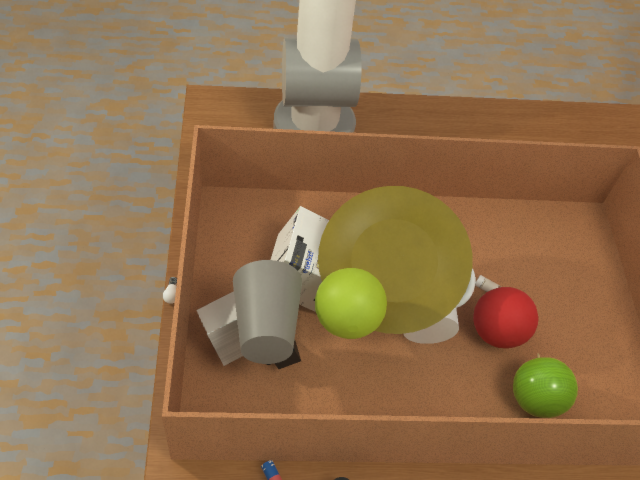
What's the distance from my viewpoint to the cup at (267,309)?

79.5 cm

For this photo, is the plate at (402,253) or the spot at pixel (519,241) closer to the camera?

the plate at (402,253)

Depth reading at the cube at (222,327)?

86.0 cm

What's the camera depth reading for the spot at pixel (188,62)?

224.9 cm

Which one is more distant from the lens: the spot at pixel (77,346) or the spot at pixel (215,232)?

the spot at pixel (77,346)

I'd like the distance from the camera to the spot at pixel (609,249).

106.8 cm

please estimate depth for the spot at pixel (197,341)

92.7 cm

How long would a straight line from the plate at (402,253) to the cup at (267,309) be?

20.5 cm

